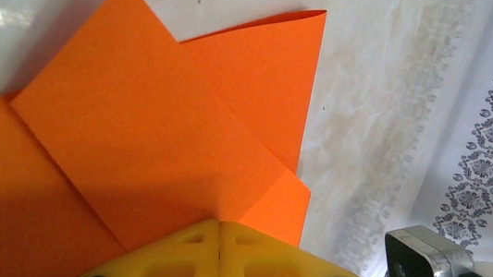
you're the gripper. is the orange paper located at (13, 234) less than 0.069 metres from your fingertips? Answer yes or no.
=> yes
